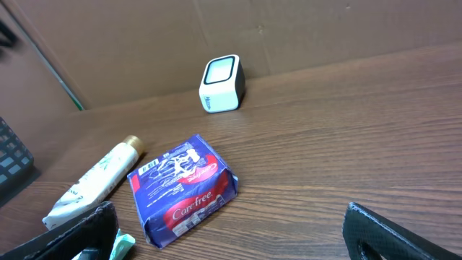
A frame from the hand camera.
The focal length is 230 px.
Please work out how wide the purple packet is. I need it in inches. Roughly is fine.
I'd put it at 5 inches.
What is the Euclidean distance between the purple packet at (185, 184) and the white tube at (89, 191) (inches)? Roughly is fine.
roughly 8 inches
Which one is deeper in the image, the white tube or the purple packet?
It would be the white tube.
